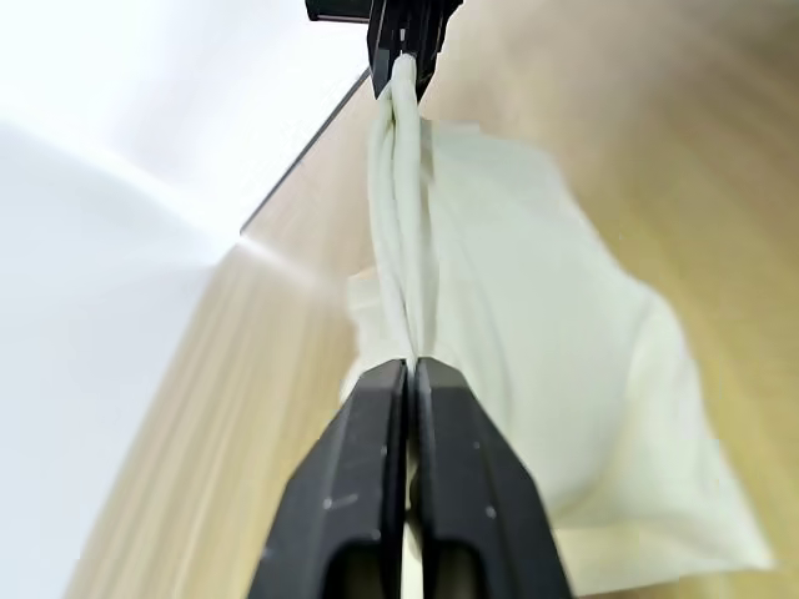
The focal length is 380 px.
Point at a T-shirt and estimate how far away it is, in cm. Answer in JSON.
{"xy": [536, 362], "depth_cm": 15.5}
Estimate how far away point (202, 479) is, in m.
0.387
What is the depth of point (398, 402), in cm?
7.7
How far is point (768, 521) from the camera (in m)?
0.105
